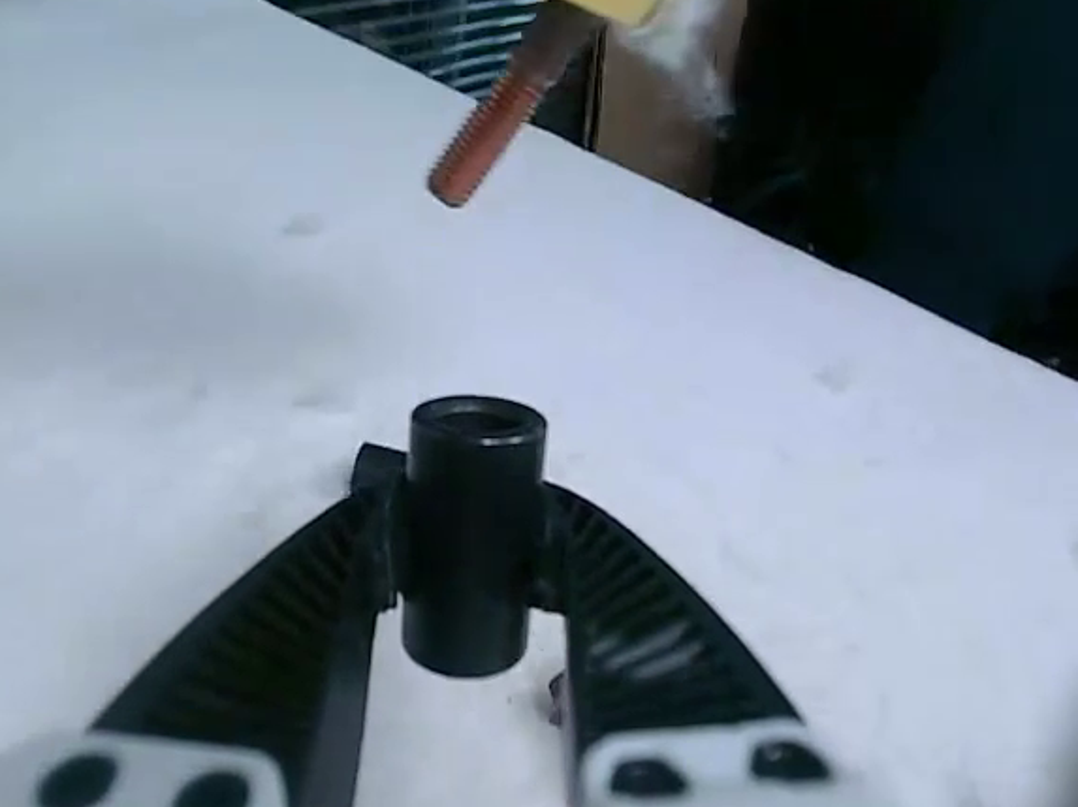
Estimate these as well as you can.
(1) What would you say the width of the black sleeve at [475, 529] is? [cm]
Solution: 2.1 centimetres.
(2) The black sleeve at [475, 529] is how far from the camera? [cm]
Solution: 12.1 centimetres.
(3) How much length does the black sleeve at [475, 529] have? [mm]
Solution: 42 millimetres.
